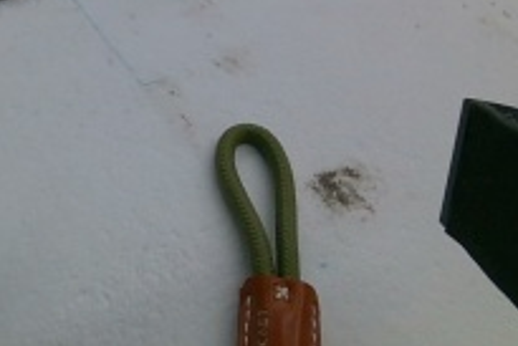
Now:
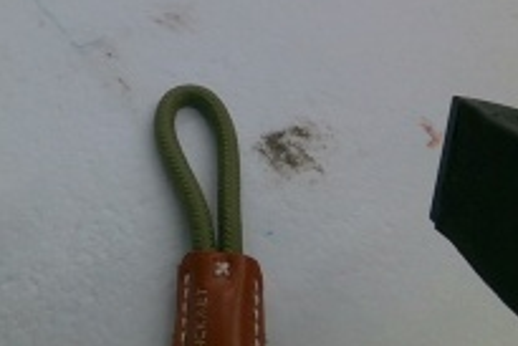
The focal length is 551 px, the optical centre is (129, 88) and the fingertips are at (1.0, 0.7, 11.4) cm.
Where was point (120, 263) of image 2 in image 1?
[184, 284]
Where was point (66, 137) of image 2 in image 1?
[134, 166]
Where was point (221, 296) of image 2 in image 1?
[281, 318]
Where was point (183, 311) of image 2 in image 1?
[245, 331]
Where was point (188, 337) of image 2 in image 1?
out of view
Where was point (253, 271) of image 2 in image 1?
[311, 297]
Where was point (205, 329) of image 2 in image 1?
out of view
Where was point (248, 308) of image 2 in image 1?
[306, 331]
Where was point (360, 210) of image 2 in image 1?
[409, 249]
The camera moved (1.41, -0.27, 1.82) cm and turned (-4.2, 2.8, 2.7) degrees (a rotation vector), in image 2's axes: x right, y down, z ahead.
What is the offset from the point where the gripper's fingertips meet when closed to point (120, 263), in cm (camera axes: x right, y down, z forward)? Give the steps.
Match in image 1: (184, 284)
Lens distortion: small
With the camera's turn undone = (184, 284) rotated by (4.2, -2.8, -2.7) degrees = (164, 237)
Parallax in x = 164 - 120 = 44 px
Pixels from centre = 164 - 129 = 35 px
Depth = (focal length * move right - pixels from centre * move ahead) / parallax = (551 * 1.41 - 35 * 1.82) / 44 = (776.91 - 63.7) / 44 = 713.21 / 44 = 16.2 cm
Right of the camera = (x - centre x) * depth / focal length = (120 - 129) * 16.2 / 551 = -0.3 cm
Down from the camera = (y - centre y) * depth / focal length = (263 - 88) * 16.2 / 551 = 5.1 cm
From the fingertips = (right, down, depth) - fingertips = (-0.3, 5.1, 16.2) - (1.0, 0.7, 11.4) = (-1.3, 4.4, 4.8) cm
Would the fingertips close on that exact spot? no
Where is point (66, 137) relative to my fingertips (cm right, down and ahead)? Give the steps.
Match in image 1: (134, 166)
Lens distortion: small
With the camera's turn undone = (134, 166) rotated by (4.2, -2.8, -2.7) degrees = (110, 126)
Parallax in x = 110 - 66 = 44 px
Pixels from centre = 110 - 129 = -19 px
Depth = (focal length * move right - pixels from centre * move ahead) / parallax = (551 * 1.41 - (-19) * 1.82) / 44 = (776.91 - (-34.58)) / 44 = 811.49 / 44 = 18.4 cm
Right of the camera = (x - centre x) * depth / focal length = (66 - 129) * 18.4 / 551 = -2.1 cm
Down from the camera = (y - centre y) * depth / focal length = (137 - 88) * 18.4 / 551 = 1.6 cm
From the fingertips = (right, down, depth) - fingertips = (-2.1, 1.6, 18.4) - (1.0, 0.7, 11.4) = (-3.1, 0.9, 7.0) cm
Would the fingertips close on that exact spot? no
